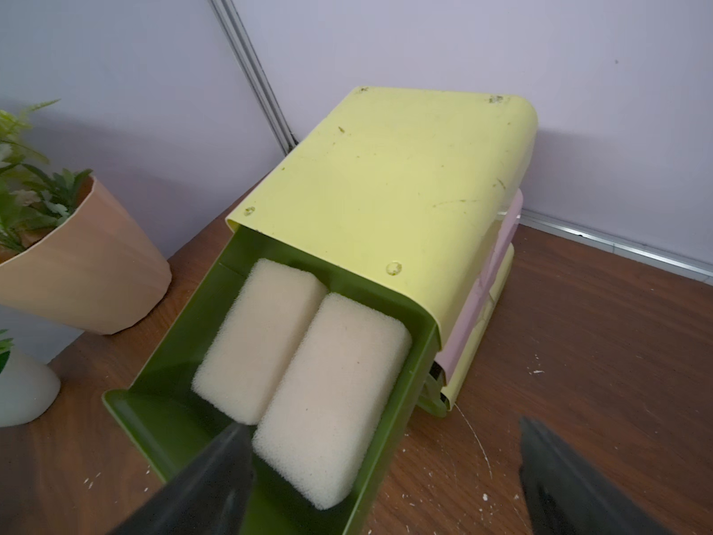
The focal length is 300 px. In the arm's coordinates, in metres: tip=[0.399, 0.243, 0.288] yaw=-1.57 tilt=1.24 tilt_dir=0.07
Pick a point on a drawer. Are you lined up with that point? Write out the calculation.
Drawer: at (193, 323)
Where the gripper would land if it went straight down: (426, 533)
Offset right in the image: about -0.170 m
Offset up in the image: about 0.112 m
Image right, in the arm's axes = (cos(yaw), sin(yaw)) = (cos(-1.57), sin(-1.57)) = (0.001, -1.000)
Image up, in the arm's axes = (-sin(yaw), cos(yaw)) = (1.000, 0.001)
Move = offset right * image right + offset up * image up = -0.170 * (0.001, -1.000) + 0.112 * (1.000, 0.001) = (0.112, 0.170) m
Target = tip + move = (0.399, 0.243) + (0.112, 0.170) = (0.511, 0.413) m
Distance to move = sqrt(0.112^2 + 0.170^2) = 0.204 m
Lined up (within 0.02 m)? 0.204 >= 0.02, so no
